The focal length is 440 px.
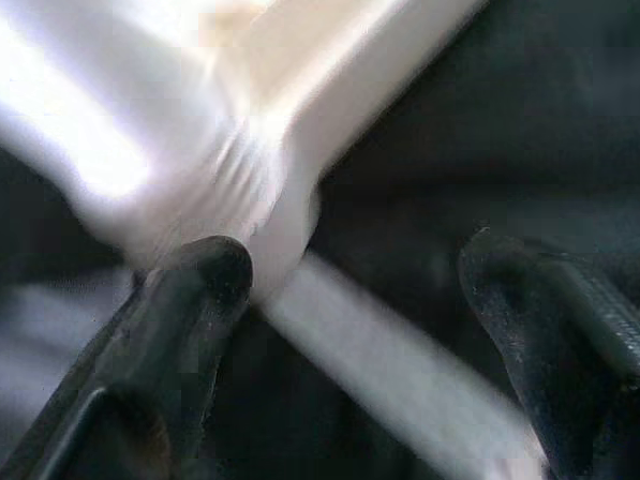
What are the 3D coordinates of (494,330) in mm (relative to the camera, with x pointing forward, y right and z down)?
(87, 35, 18)

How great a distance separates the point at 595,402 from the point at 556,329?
1.1 cm

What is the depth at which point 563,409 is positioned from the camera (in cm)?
6.7

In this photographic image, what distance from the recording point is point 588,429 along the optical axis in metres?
0.06

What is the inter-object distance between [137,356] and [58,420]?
12mm

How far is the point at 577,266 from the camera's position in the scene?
7.0cm

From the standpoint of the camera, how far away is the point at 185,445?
68 millimetres

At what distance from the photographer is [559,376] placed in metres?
0.07

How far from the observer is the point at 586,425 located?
0.06m

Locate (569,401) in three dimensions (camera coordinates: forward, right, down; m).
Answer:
(0.066, 0.038, 0.024)

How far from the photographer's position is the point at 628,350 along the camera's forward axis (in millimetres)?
57

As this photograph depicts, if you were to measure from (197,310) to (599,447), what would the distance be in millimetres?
63

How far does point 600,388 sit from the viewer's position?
0.06m

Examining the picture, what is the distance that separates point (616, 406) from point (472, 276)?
4.0cm

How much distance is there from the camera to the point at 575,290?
66mm

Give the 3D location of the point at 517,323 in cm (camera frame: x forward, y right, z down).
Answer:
(7.9, 3.6, 1.5)
